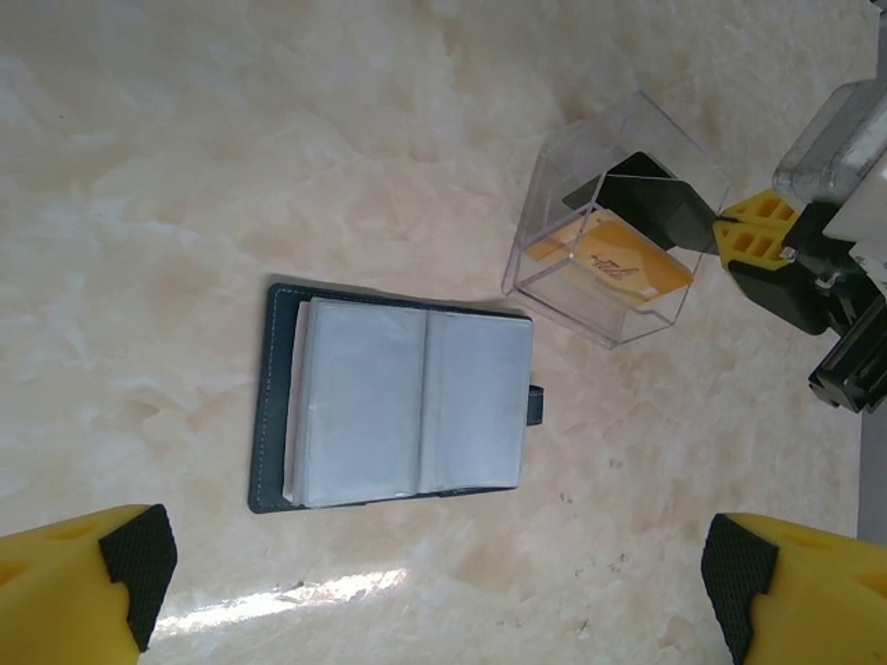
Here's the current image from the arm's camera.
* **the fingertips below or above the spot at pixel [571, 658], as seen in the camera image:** above
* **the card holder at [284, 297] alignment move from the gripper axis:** 7.0 centimetres left, 2.1 centimetres down
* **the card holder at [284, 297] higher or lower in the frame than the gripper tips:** higher
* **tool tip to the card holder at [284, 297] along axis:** 16.1 centimetres
